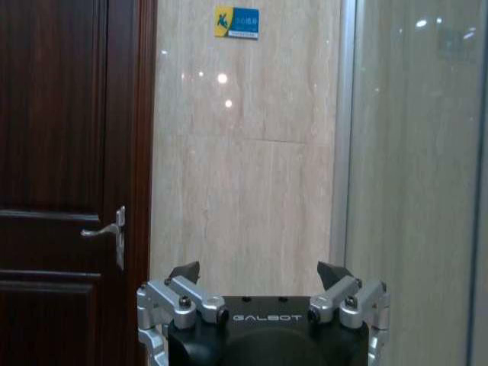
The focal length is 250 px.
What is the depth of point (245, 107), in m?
0.675
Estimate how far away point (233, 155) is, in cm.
67.7
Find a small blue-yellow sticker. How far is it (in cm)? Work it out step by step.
Pixel: (234, 22)
Endpoints: (214, 20), (258, 24)
Size in the image = sqrt((258 - 214)**2 + (24 - 20)**2) = 44 px
Physical size ~ 12.0 cm
Depth = focal length * physical size / size in the image = 250 * 12.0 / 44 = 68.2 cm
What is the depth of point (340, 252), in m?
0.653
